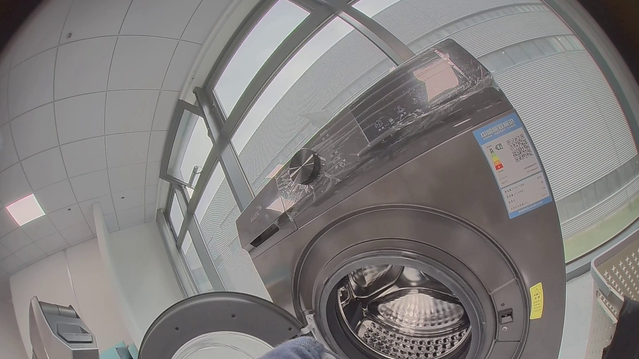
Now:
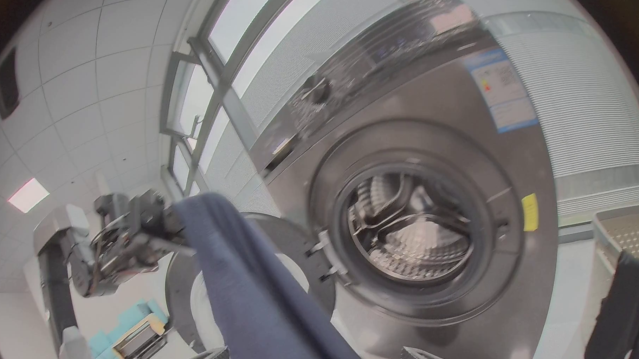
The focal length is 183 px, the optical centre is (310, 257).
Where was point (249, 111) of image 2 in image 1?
[245, 168]
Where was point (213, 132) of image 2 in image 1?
[209, 185]
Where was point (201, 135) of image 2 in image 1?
[198, 186]
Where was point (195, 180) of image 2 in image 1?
[189, 229]
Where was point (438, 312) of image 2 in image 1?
out of view
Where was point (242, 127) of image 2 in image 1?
[236, 184]
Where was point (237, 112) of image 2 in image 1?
[233, 168]
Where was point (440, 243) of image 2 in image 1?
[435, 310]
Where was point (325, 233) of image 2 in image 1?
[312, 316]
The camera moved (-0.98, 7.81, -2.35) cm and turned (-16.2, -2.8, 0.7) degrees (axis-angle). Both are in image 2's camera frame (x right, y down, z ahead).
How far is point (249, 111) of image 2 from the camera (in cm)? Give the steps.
Match in image 1: (245, 168)
Lens distortion: too large to triangulate
Estimated depth: about 128.6 cm
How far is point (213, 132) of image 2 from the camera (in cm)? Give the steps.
Match in image 1: (209, 185)
Lens distortion: too large to triangulate
Estimated depth: about 172.3 cm
